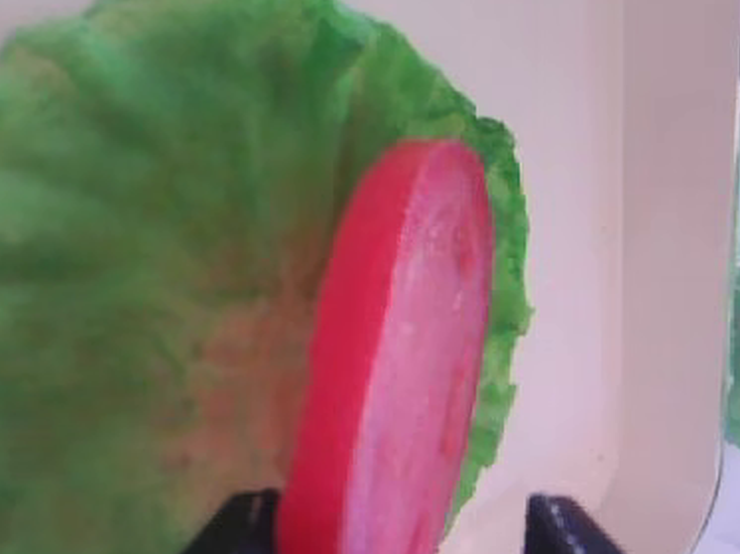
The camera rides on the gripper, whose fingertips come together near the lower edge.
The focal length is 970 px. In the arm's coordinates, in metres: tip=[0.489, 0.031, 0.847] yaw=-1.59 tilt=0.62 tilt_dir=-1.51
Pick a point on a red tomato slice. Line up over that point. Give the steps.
Red tomato slice: pixel (385, 471)
Spot straight below the gripper: (237, 410)
Gap right in the image ≈ -0.007 m (as if seen from straight overhead; perspective puts the point's pixel right of the landing spot)
Gap up in the image ≈ 0.014 m (as if seen from straight overhead; perspective puts the point's pixel below the landing spot)
Image right, in the arm's axes = (cos(yaw), sin(yaw)) = (cos(-1.59), sin(-1.59)) = (-0.019, -1.000)
Image up, in the arm's axes = (-sin(yaw), cos(yaw)) = (1.000, -0.019)
Move = gap right × image right + gap up × image up = -0.007 × (-0.019, -1.000) + 0.014 × (1.000, -0.019) = (0.014, 0.007) m
New position = tip + move = (0.489, 0.031) + (0.014, 0.007) = (0.503, 0.038) m
Length of the move = √(0.014² + 0.007²) = 0.016 m
Lined up to begin with (within 0.02 m)? 0.016 < 0.02, so yes
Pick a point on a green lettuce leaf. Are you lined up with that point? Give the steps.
Green lettuce leaf: pixel (60, 394)
Spot straight below the gripper: (237, 410)
Gap right in the image ≈ -0.027 m
Gap up in the image ≈ 0.010 m
Image right, in the arm's axes = (cos(yaw), sin(yaw)) = (cos(-1.59), sin(-1.59)) = (-0.019, -1.000)
Image up, in the arm's axes = (-sin(yaw), cos(yaw)) = (1.000, -0.019)
Move = gap right × image right + gap up × image up = -0.027 × (-0.019, -1.000) + 0.010 × (1.000, -0.019) = (0.011, 0.027) m
New position = tip + move = (0.489, 0.031) + (0.011, 0.027) = (0.500, 0.058) m
Length of the move = √(0.011² + 0.027²) = 0.029 m
Lined up (within 0.02 m)? 0.029 ≥ 0.02, so no
